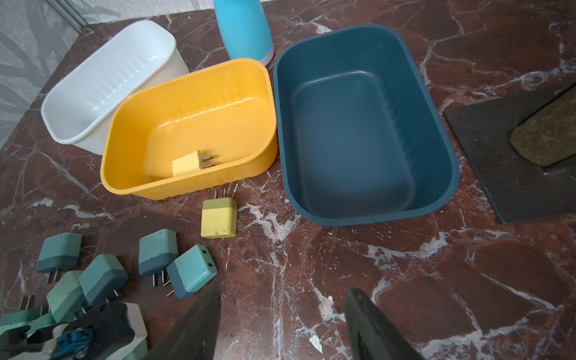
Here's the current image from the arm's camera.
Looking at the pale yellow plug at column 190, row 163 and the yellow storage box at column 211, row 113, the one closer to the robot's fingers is the pale yellow plug.
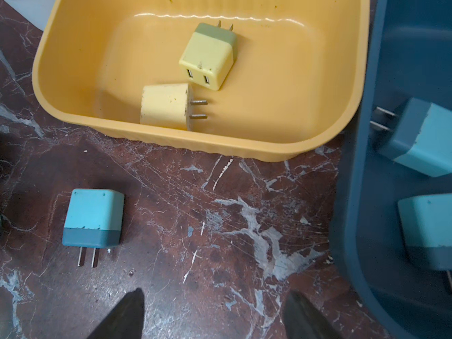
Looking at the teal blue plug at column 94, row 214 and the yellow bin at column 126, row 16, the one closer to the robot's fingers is the teal blue plug.
